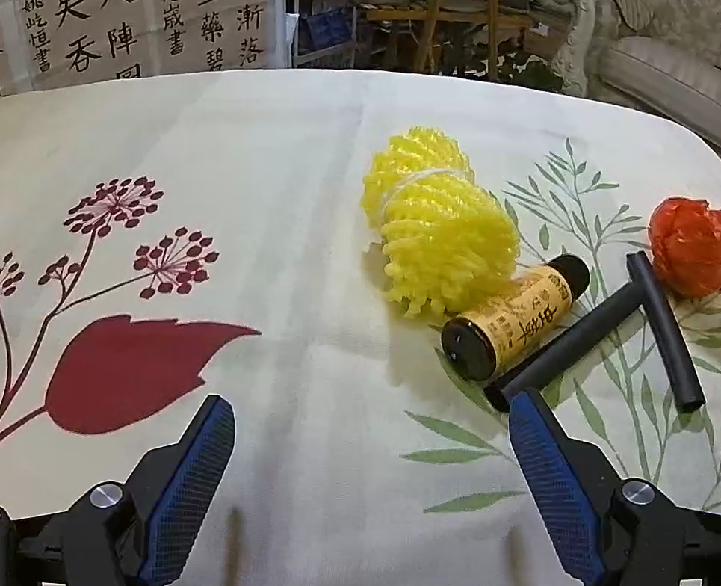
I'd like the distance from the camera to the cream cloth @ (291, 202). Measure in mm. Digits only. 223
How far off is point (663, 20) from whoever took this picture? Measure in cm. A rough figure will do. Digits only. 144
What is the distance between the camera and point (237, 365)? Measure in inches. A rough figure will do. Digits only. 6
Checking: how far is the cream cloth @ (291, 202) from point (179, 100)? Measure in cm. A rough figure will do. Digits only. 17
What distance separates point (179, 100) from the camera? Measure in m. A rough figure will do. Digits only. 0.31
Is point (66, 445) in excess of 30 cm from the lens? Nope.
